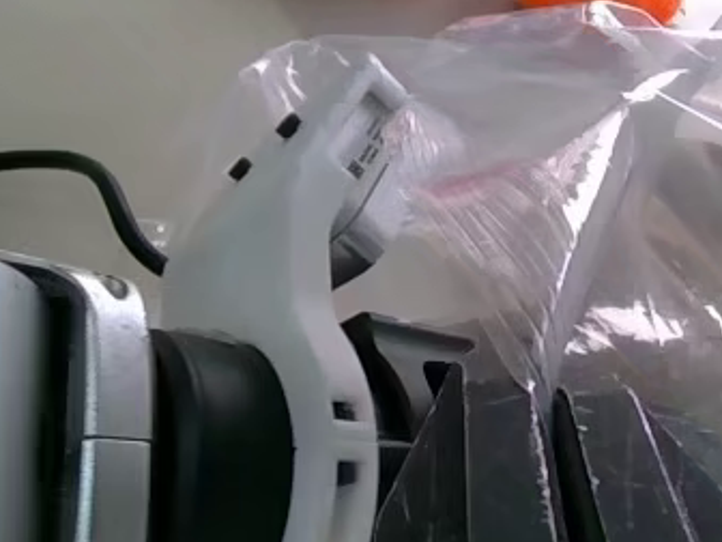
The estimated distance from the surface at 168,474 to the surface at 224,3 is 271 mm.
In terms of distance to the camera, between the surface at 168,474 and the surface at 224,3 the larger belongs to the surface at 224,3.
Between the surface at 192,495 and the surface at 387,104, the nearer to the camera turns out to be the surface at 192,495.
